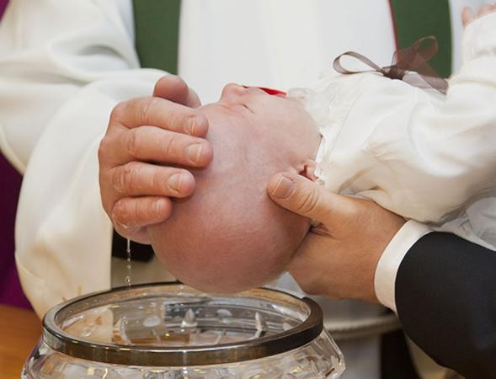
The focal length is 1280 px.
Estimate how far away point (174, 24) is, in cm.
130.4
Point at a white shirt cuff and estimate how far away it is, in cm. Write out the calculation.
Pixel: (396, 260)
Edge pixels: (379, 301), (413, 220)
Size in the image = sqrt((413 - 379)^2 + (301 - 220)^2) = 88 px
Real size ≈ 6.7 cm
Depth = focal length * real size / size in the image = 1280 * 6.7 / 88 = 97.5 cm
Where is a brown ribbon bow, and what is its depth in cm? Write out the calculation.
Pixel: (403, 64)
Edge pixels: (333, 62), (445, 79)
Size in the image = sqrt((445 - 333)^2 + (79 - 62)^2) = 113 px
Real size ≈ 9.4 cm
Depth = focal length * real size / size in the image = 1280 * 9.4 / 113 = 106.5 cm
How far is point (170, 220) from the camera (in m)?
0.930
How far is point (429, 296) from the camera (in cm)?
94.8
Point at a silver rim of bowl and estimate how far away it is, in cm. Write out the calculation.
Pixel: (177, 353)
Edge pixels: (43, 333), (321, 330)
Size in the image = sqrt((321 - 43)^2 + (333 - 330)^2) = 278 px
Real size ≈ 17.7 cm
Depth = focal length * real size / size in the image = 1280 * 17.7 / 278 = 81.5 cm
